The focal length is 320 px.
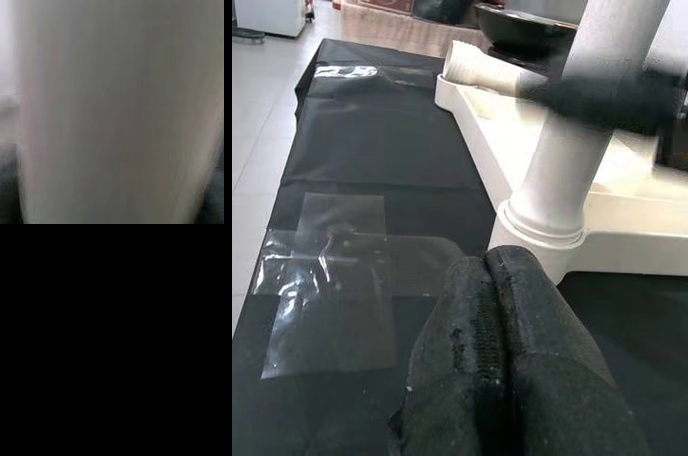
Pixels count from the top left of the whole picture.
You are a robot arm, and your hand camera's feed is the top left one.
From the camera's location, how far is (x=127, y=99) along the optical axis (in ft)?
0.166

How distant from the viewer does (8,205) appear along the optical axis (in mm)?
62

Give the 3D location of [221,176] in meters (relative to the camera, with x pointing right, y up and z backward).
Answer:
(0.025, -0.015, -0.074)

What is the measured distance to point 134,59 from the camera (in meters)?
0.048

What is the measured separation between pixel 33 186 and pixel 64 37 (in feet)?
0.088

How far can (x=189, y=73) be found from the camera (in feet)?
0.168

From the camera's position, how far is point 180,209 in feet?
0.198

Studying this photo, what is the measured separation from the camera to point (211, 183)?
0.072m

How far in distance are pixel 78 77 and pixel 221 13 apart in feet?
0.075

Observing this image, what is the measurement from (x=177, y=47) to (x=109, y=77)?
11 millimetres

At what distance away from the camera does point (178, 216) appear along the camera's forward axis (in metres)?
0.061

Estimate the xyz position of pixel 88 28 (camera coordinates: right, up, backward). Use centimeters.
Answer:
(-0.3, 1.2, -4.6)

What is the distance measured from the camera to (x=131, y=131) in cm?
5.3
